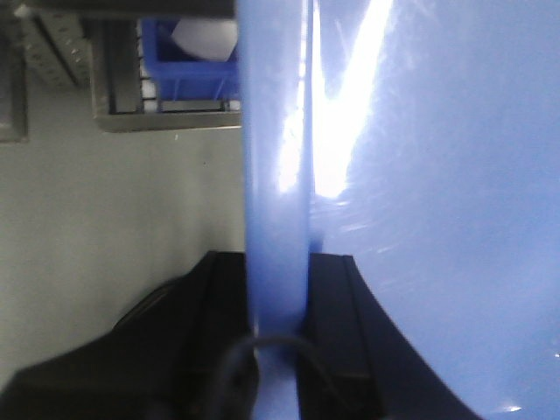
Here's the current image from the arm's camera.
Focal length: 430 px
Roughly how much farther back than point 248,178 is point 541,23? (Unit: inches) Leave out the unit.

2.6

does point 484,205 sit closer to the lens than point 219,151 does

yes

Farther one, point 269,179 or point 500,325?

point 500,325

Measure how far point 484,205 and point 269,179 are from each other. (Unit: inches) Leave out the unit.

4.8

